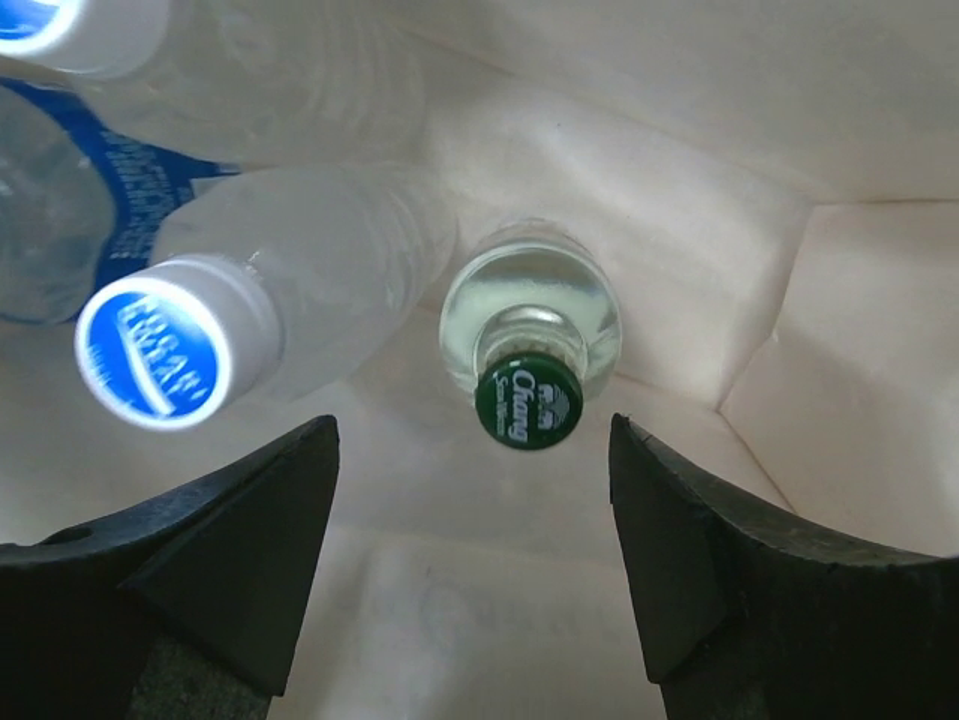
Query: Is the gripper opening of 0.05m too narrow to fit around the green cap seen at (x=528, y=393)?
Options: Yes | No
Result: No
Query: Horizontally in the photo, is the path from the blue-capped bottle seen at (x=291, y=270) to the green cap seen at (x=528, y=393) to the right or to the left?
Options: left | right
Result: right
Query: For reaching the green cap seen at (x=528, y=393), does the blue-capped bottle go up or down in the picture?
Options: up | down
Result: down
